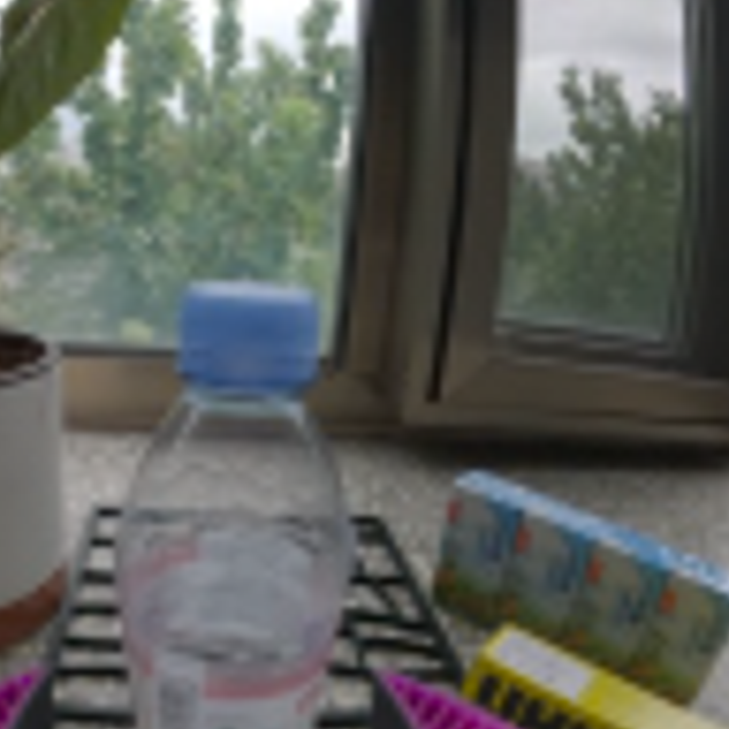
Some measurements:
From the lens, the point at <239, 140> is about 66.3 cm away.
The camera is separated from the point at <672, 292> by 85.5 cm.
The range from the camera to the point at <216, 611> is 13.5 cm.
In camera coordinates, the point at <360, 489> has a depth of 60.0 cm.
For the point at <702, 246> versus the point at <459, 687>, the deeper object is the point at <702, 246>.
